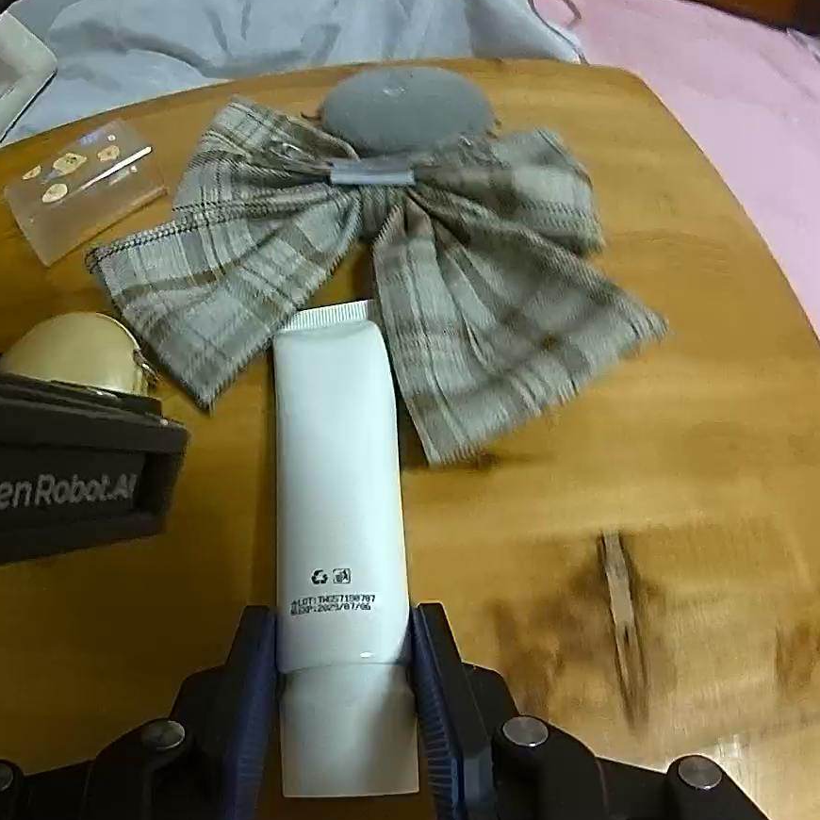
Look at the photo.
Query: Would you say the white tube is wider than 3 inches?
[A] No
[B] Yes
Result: [A]
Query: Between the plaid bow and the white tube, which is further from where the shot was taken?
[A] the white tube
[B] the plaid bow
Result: [B]
